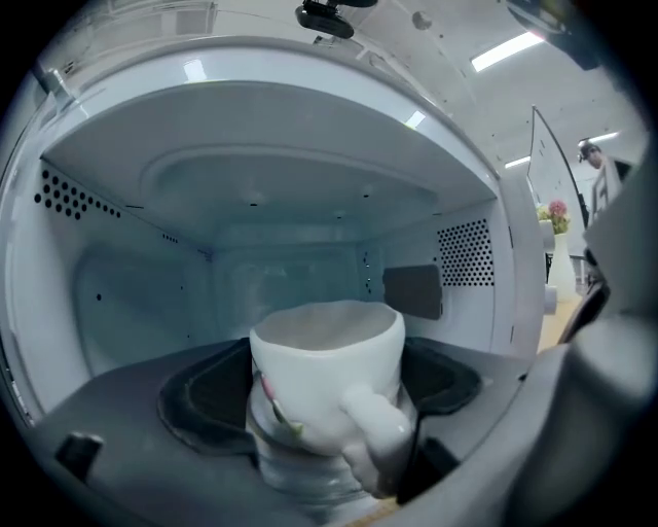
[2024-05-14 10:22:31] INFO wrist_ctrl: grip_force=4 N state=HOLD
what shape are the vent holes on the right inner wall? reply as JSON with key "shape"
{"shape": "round"}
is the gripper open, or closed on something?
closed on something
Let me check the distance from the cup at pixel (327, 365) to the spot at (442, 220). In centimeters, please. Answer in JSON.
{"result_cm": 19.1}
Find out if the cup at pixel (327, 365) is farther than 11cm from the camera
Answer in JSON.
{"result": false}
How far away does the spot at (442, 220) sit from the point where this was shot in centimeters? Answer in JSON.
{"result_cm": 15.7}
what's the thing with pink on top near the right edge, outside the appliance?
flowers in a white vase
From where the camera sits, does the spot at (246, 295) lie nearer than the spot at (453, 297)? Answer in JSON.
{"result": false}
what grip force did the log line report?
4 N
